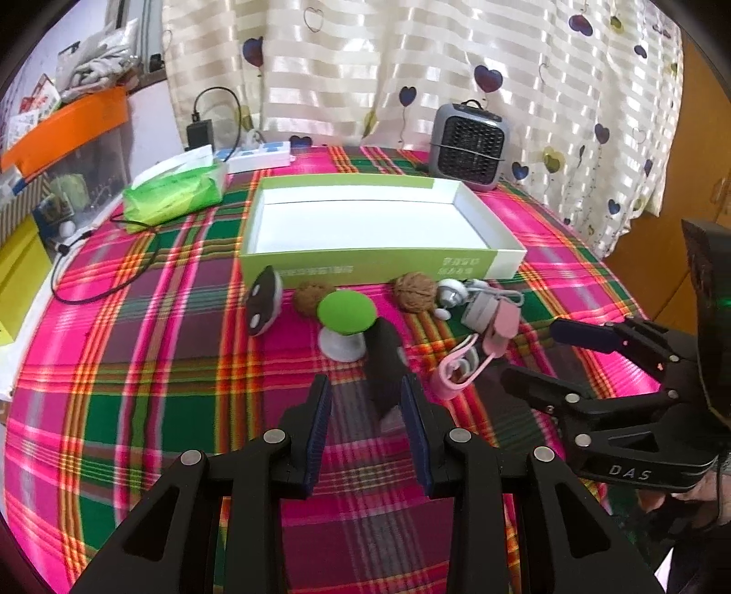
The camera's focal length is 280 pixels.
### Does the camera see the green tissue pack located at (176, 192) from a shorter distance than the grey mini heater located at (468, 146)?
yes

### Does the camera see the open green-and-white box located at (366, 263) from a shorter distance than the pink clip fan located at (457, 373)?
no

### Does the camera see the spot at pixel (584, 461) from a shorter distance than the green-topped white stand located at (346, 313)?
yes

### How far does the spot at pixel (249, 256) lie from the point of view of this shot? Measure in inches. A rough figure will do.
7

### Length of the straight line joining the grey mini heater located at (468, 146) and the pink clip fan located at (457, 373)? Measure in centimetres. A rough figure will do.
35

